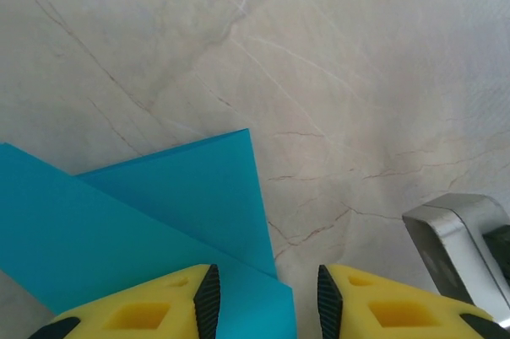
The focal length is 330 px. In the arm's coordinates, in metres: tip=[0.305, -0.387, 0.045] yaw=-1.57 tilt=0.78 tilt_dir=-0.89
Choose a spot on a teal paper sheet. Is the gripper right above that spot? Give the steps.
Teal paper sheet: at (76, 245)
Going straight down, the gripper lands at: (246, 271)
Offset right in the picture ~ -0.046 m
Offset up in the picture ~ 0.016 m
Picture right, in the arm's axes = (cos(yaw), sin(yaw)) = (cos(-1.57), sin(-1.57)) = (0.001, -1.000)
Picture up, in the arm's axes = (-sin(yaw), cos(yaw)) = (1.000, 0.001)
Move = offset right * picture right + offset up * picture up = -0.046 * (0.001, -1.000) + 0.016 * (1.000, 0.001) = (0.016, 0.046) m
Target = tip + move = (0.305, -0.387) + (0.016, 0.046) = (0.321, -0.341) m
Length of the move = sqrt(0.016**2 + 0.046**2) = 0.049 m
Lined up (within 0.02 m)? 0.049 >= 0.02, so no
